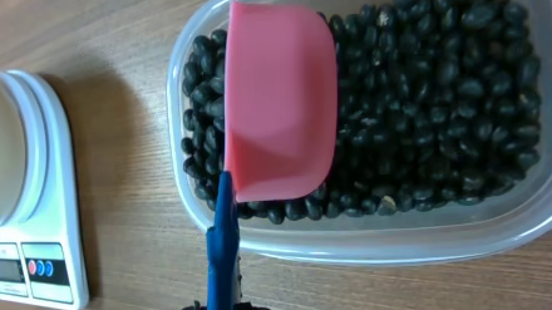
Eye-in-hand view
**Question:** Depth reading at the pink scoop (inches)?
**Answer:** Maybe 5 inches.

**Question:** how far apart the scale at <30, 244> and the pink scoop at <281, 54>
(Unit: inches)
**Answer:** My estimate is 13 inches.

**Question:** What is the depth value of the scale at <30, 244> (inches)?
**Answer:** 14 inches or so.

